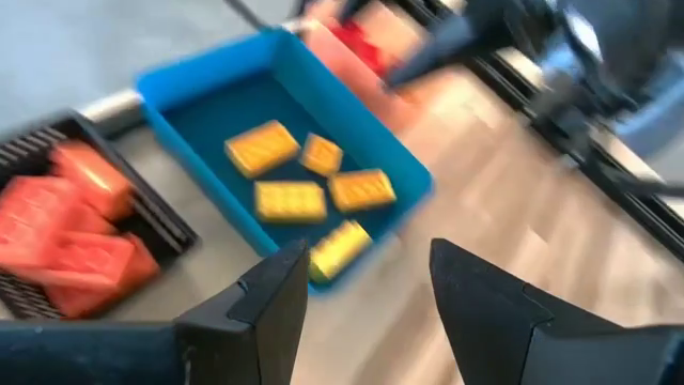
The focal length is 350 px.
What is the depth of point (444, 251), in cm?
9.5
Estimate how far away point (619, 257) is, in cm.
53.3
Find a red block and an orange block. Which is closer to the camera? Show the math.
Red block: pixel (41, 198), depth: about 24.3 cm
Orange block: pixel (83, 167), depth: about 27.1 cm
Comparison: 24.3 < 27.1
Closer to the camera: red block
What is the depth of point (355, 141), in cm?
41.7
